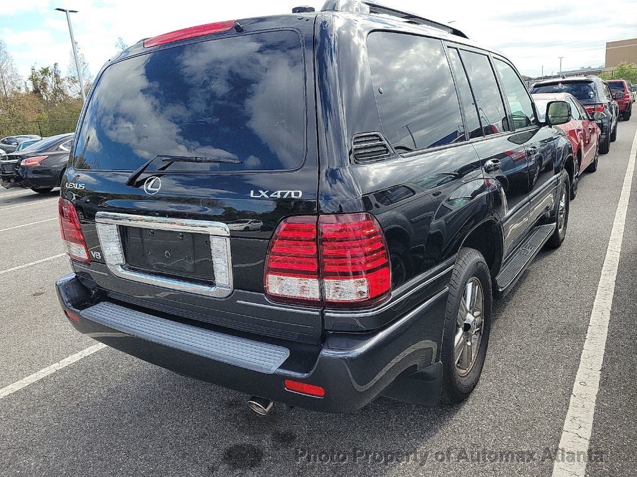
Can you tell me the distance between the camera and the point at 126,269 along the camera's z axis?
8.05ft

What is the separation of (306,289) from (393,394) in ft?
2.66

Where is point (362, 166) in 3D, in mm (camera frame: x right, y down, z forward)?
(172, -285, 1931)

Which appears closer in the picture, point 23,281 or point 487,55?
point 487,55

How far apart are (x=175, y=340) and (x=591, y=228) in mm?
5524

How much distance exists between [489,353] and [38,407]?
9.33 feet

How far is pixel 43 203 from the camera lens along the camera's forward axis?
1153cm

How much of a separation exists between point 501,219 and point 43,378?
316 centimetres

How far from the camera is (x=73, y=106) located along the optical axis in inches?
1494

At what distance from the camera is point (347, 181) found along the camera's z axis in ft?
6.07

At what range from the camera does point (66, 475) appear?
92.7 inches

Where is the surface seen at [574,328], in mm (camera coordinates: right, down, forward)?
(1831, 643, 3512)

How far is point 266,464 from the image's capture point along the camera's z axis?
2.35m

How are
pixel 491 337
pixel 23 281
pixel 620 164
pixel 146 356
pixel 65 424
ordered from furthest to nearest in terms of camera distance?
pixel 620 164, pixel 23 281, pixel 491 337, pixel 65 424, pixel 146 356

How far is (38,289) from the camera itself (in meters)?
5.06

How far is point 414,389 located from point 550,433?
740 millimetres

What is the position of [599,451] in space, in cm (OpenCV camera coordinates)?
(132, 100, 229)

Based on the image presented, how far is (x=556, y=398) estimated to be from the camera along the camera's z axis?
8.87 ft

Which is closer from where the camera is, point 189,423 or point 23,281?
point 189,423

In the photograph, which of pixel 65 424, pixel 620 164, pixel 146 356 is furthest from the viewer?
pixel 620 164

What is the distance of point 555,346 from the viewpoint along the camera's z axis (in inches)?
129

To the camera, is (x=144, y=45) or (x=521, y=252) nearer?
(x=144, y=45)

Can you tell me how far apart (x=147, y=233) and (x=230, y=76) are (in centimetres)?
82
